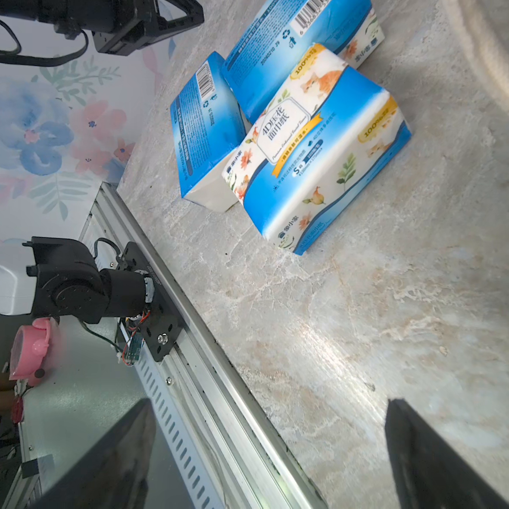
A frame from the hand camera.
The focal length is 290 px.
Operator: gripper to the white-fronted pack near (319,139) move?? left right up down fwd back
Robot: 30 millimetres to the right, 60 millimetres up, 170 millimetres forward.
